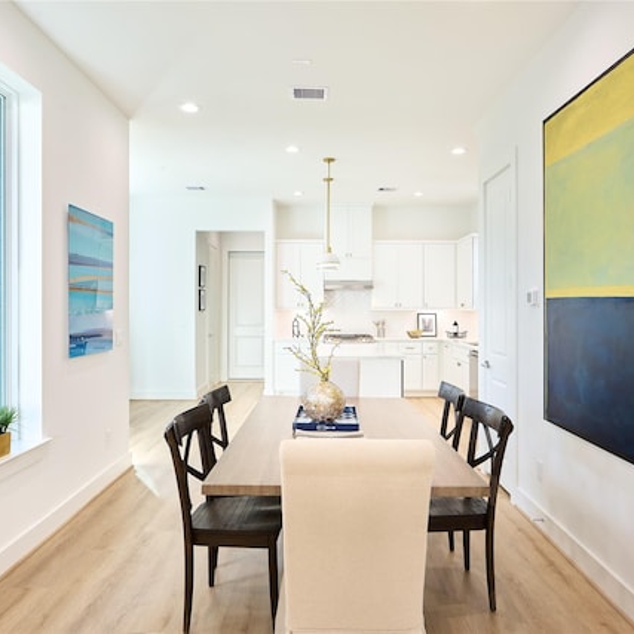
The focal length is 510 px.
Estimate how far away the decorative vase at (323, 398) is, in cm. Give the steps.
Opposite edges: (302, 402), (345, 402)
Real size ≈ 21.0 cm
Apparent size = 345 - 302 = 43 px
Distance from the camera = focal length * real size / apparent size = 510 * 21.0 / 43 = 249.1 cm
